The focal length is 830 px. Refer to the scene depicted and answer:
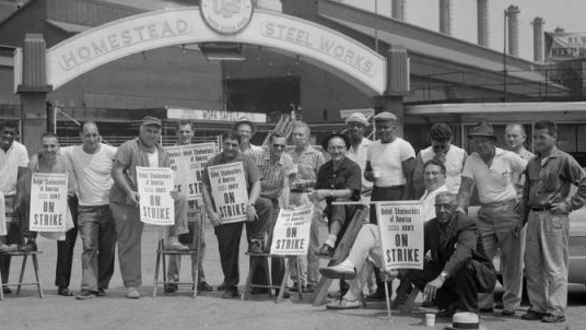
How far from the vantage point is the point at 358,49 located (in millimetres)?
22070

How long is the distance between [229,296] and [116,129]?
1189 inches

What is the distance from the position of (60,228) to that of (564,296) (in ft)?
17.4

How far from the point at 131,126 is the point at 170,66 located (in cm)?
381

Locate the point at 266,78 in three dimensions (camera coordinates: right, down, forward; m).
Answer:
(-1.28, -4.14, 39.43)

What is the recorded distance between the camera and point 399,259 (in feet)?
26.2

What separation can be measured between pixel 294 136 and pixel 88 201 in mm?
2450

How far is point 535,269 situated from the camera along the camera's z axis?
7885 mm

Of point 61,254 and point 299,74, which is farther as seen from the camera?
point 299,74

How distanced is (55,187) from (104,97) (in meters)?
29.9

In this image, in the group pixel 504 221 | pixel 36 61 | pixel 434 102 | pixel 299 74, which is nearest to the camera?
pixel 504 221

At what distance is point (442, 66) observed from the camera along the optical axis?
4061 cm

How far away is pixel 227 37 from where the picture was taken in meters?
19.8

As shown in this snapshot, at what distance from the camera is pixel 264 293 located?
944 cm

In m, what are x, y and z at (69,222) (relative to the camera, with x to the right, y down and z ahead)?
(-2.53, 0.65, 9.31)

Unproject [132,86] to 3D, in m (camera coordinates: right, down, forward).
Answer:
(-7.55, -3.68, 38.80)

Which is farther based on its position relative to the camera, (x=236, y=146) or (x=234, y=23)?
(x=234, y=23)

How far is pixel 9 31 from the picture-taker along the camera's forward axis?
38045mm

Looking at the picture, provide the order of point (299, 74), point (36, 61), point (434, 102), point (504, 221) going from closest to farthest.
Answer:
1. point (504, 221)
2. point (36, 61)
3. point (434, 102)
4. point (299, 74)

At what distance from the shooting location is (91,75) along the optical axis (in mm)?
37988

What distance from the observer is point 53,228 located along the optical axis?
909 cm

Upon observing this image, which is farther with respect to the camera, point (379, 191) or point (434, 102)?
point (434, 102)

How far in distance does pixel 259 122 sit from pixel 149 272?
23983 millimetres
